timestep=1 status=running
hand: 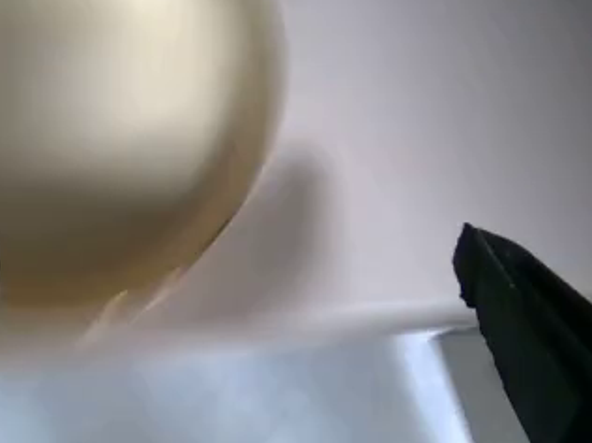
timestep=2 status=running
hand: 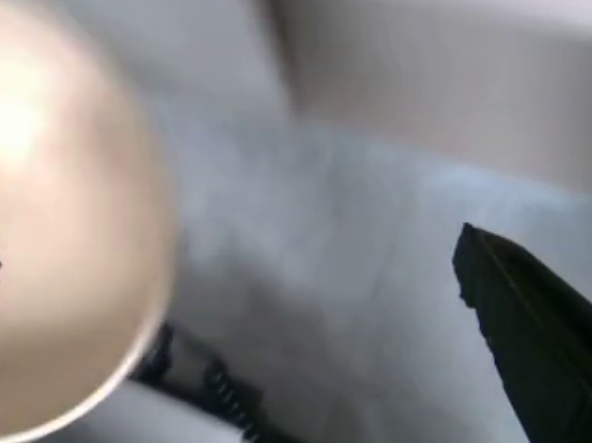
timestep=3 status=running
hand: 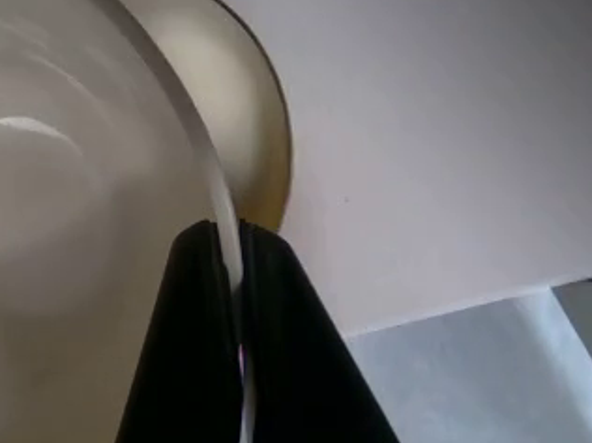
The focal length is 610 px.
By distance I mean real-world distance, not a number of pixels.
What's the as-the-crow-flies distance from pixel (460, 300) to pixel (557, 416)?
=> About 0.460 meters
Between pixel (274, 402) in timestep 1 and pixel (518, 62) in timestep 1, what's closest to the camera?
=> Pixel (518, 62) in timestep 1
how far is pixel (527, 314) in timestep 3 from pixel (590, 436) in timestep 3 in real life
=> About 0.121 meters
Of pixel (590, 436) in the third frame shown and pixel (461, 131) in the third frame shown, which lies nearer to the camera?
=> Pixel (461, 131) in the third frame shown
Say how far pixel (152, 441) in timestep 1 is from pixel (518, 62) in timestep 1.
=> About 0.489 meters
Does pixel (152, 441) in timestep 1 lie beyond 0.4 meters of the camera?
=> Yes
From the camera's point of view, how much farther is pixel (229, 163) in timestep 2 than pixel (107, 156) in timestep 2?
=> About 0.548 meters
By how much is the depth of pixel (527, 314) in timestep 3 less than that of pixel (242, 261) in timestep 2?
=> 0.141 meters
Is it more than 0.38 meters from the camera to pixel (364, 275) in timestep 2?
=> Yes
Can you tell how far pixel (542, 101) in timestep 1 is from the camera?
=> About 0.212 meters
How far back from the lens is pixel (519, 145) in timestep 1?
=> About 0.208 meters
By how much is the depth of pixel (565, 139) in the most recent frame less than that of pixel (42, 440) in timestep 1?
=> 0.333 meters
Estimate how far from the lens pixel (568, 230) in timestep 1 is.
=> About 0.205 meters
